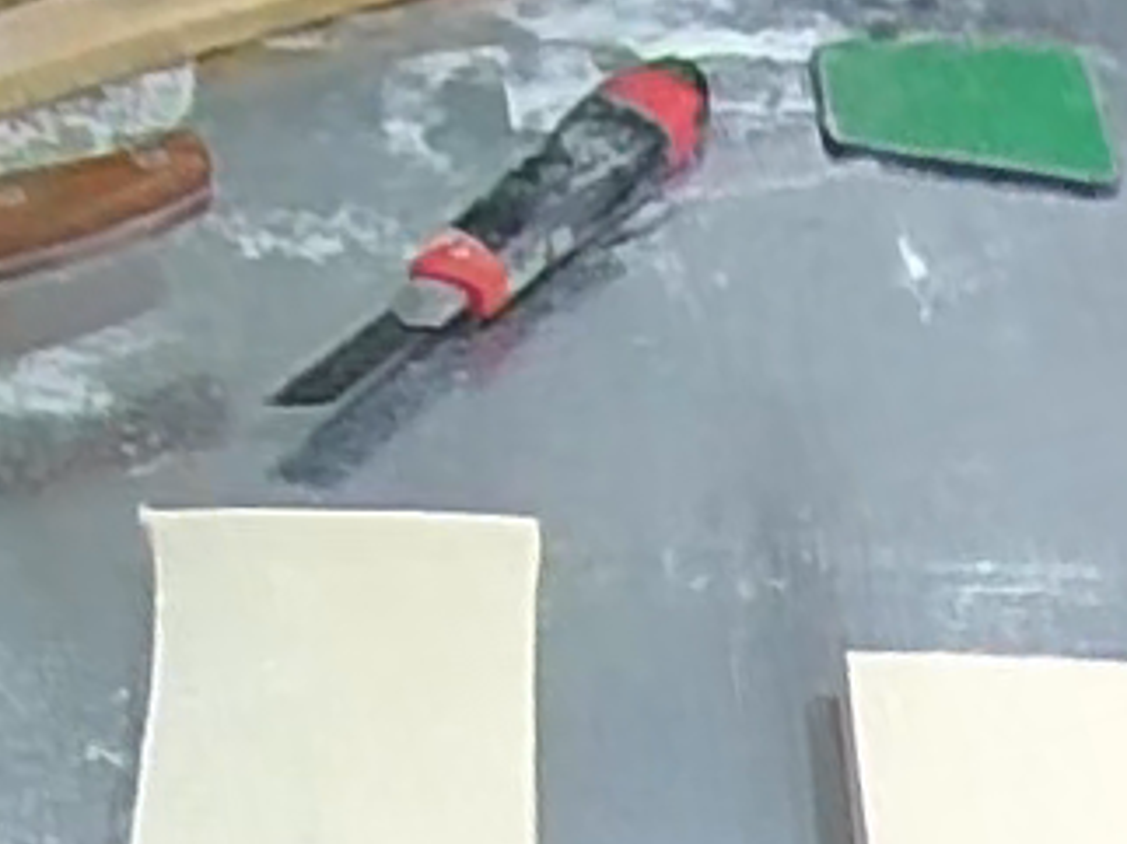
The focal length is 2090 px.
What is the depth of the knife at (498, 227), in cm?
62.5
